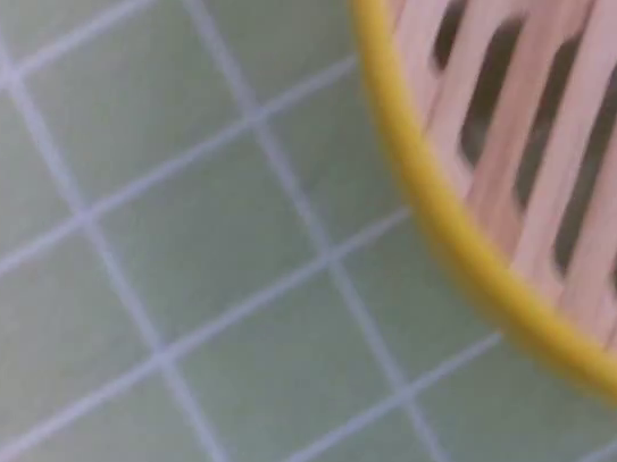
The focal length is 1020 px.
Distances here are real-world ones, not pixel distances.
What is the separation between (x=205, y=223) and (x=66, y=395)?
2.19 inches

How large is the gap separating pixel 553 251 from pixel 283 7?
0.097 m

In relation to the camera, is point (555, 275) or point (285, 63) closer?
point (555, 275)

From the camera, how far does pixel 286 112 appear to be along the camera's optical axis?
27.2 cm

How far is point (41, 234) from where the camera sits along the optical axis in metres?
0.276

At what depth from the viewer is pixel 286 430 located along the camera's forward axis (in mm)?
263

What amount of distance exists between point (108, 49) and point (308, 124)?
0.054 metres

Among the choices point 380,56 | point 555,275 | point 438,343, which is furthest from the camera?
point 438,343

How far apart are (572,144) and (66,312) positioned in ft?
0.438

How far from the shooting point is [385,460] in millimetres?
258

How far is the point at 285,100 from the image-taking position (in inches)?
10.71

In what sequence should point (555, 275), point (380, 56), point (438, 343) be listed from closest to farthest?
point (380, 56) → point (555, 275) → point (438, 343)

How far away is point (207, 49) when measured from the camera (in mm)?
276

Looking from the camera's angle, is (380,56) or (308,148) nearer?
(380,56)

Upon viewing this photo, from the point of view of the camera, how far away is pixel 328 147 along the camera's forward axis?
0.884 ft

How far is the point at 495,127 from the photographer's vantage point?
0.777 ft

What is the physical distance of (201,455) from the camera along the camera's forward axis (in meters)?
0.264

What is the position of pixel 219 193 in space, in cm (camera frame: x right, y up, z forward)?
(-2.2, 0.9, 27.2)

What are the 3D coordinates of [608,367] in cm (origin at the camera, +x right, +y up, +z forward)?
(5.8, -2.6, 19.3)

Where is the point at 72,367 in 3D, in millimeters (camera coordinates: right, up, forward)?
(-59, -35, 271)

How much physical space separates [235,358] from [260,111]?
64mm

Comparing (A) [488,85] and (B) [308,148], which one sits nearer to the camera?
(A) [488,85]

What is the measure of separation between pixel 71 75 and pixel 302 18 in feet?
0.198
